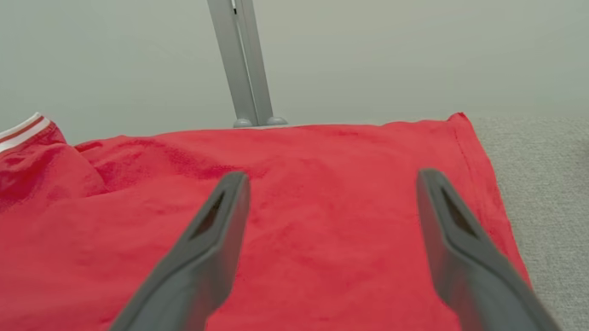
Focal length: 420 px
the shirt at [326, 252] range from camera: 27 centimeters
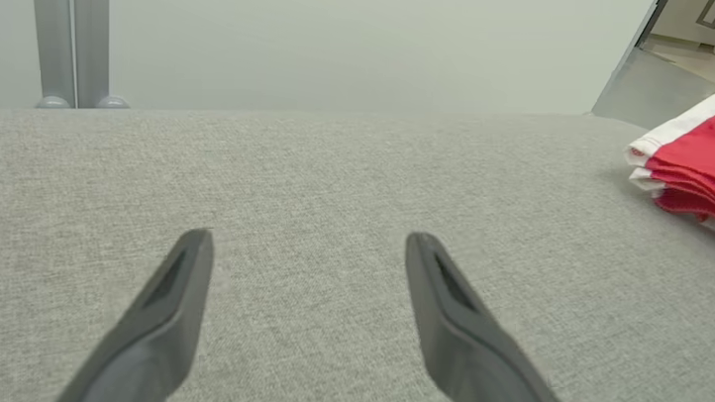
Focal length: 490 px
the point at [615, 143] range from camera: 48 centimeters
